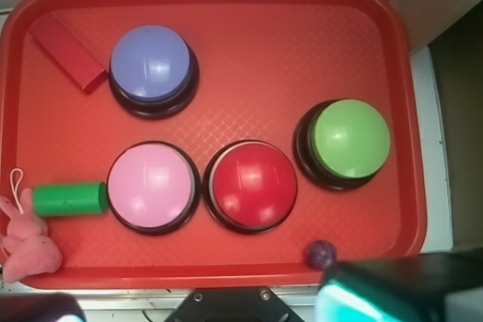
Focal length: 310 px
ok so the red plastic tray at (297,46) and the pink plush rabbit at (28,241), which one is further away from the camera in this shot The red plastic tray.
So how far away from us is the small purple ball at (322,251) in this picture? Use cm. 28.1 cm.
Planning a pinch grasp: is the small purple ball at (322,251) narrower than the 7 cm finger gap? Yes.
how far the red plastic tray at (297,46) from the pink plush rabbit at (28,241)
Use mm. 313 mm.
